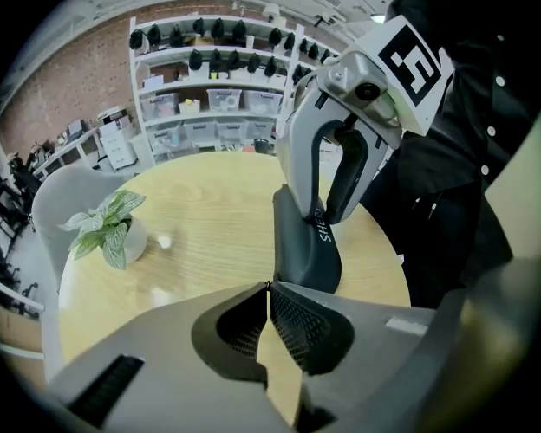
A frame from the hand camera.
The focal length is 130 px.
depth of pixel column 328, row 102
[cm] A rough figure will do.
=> About 8 cm.
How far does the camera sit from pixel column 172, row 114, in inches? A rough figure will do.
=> About 51 in.
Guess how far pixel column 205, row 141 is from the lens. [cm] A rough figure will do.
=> About 171 cm.
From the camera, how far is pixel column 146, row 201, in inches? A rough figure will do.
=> About 7 in.
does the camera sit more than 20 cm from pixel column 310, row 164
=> Nope.
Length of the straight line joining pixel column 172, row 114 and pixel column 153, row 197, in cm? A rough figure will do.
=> About 209 cm.
